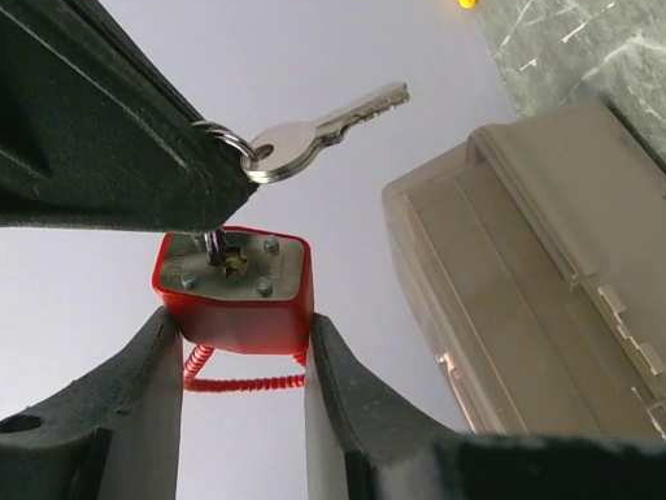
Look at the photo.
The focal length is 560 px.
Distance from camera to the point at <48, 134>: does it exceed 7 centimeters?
Yes
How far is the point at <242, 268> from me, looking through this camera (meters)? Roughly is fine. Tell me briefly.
Measured from the camera, the point at <242, 268> is 0.12 meters away.
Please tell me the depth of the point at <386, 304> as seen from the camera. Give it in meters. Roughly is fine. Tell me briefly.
In camera coordinates, the point at <386, 304> has a depth of 0.73 meters.
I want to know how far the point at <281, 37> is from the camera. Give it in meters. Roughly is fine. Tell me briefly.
From the lens, the point at <281, 37> is about 0.70 meters away.
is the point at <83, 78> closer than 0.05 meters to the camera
No
